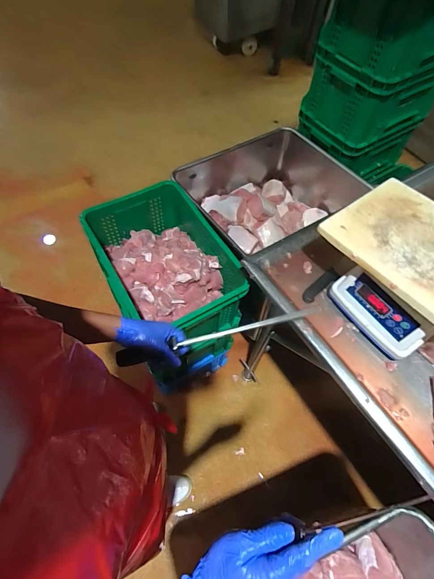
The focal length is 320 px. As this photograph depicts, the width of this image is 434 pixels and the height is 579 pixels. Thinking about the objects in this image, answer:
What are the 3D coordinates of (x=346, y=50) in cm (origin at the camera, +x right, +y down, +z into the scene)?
(47.4, -87.8, 116.2)

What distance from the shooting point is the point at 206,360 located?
4.421 ft

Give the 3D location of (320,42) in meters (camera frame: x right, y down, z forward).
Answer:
(0.396, -0.943, 1.210)

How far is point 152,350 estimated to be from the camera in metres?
0.592

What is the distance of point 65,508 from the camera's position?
21.1 cm

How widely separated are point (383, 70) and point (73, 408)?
1.385m

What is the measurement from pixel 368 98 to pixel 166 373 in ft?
4.151

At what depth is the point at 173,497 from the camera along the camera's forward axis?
50.00 inches

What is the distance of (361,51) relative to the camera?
111.4 cm

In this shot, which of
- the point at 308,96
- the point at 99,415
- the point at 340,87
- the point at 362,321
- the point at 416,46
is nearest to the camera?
the point at 99,415

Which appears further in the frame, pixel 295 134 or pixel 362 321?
pixel 295 134

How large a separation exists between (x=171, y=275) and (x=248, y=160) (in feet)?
3.017

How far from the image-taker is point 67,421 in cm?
24.4

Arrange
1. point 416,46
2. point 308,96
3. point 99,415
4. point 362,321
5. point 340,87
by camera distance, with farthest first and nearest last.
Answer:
point 308,96
point 340,87
point 416,46
point 362,321
point 99,415

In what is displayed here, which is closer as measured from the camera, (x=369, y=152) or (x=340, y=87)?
(x=340, y=87)

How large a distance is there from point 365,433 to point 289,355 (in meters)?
0.485

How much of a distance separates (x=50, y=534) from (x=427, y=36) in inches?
58.40

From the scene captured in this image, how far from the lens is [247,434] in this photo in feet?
4.728

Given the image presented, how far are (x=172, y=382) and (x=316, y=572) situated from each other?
0.859m

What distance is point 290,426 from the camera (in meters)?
1.461

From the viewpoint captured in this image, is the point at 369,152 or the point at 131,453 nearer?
the point at 131,453

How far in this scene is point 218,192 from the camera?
155.8 cm

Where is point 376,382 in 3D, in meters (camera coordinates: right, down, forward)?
(0.370, 0.216, 0.733)
